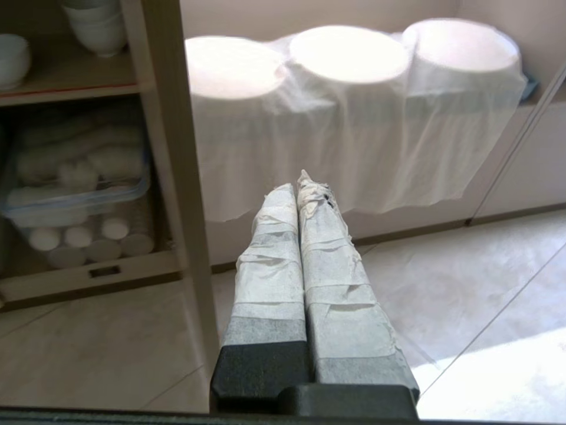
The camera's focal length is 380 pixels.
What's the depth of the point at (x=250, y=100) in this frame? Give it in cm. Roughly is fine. I'd say 70cm.
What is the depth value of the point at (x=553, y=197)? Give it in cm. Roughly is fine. It's about 121cm away.
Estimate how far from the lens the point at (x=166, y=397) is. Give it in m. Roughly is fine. I'd say 0.78m.
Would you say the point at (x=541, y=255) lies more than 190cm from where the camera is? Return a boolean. False
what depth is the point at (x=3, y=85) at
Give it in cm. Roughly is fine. It's about 65cm away.
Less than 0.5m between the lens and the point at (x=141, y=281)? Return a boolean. False
